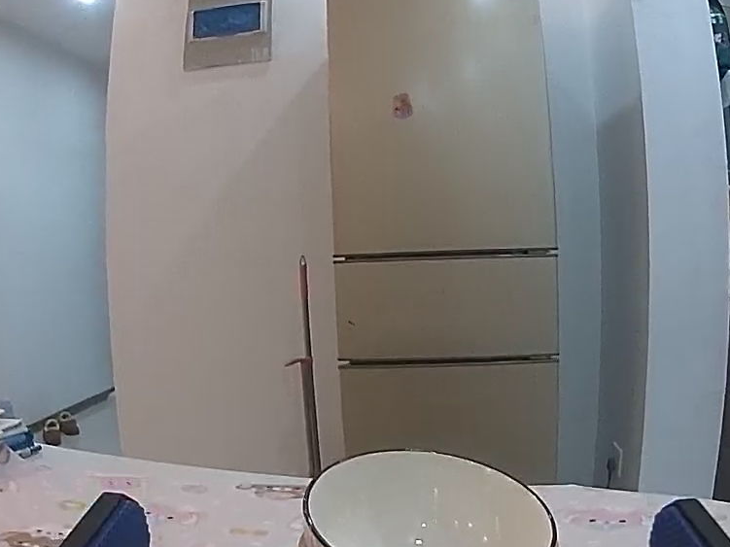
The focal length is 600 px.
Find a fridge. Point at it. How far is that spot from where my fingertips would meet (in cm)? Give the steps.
Where the fingertips would meet: pixel (400, 491), depth ≈ 12.9 cm
Fridge: pixel (437, 83), depth ≈ 130.4 cm
Forward = object depth − fingertip depth = 130.4 − 12.9 = 117.5 cm
Right of the fingertips ≈ 9.7 cm
Down from the fingertips ≈ -60.1 cm
Distance = √(forward² + right² + down²) = √(117.5² + 9.7² + (-60.1)²) = 132.3 cm
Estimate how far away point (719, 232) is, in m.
1.351
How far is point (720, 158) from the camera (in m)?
1.328
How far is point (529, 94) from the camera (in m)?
1.292
